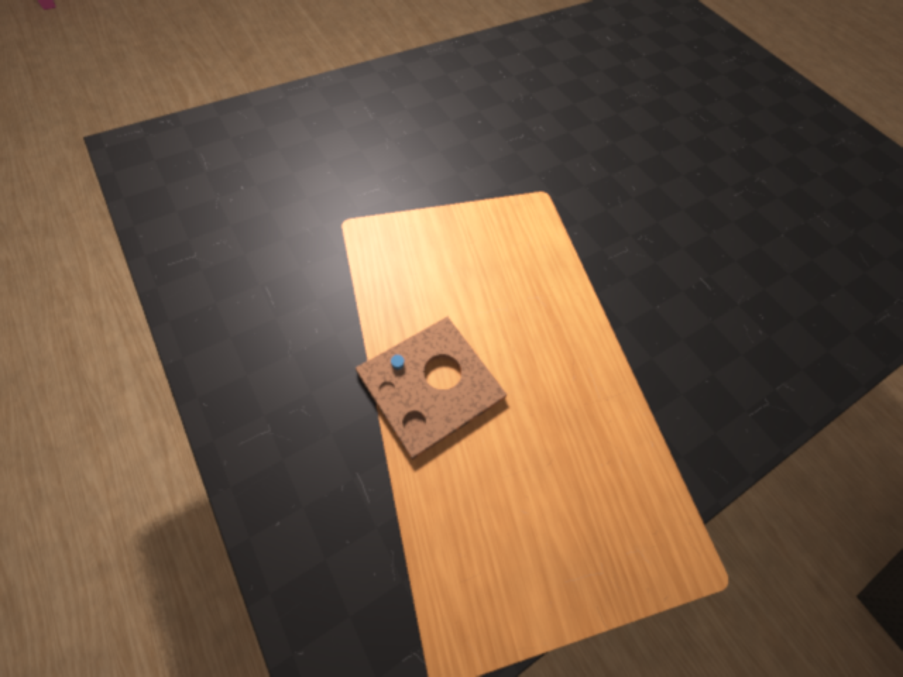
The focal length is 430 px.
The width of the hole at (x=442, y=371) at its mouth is 3.7 cm.
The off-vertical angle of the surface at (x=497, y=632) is 90°.
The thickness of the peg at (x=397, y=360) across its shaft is 1.2 cm.
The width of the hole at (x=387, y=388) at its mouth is 1.6 cm.
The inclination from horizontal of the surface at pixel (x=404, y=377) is 1°.
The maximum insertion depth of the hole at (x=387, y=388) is 0.4 cm.
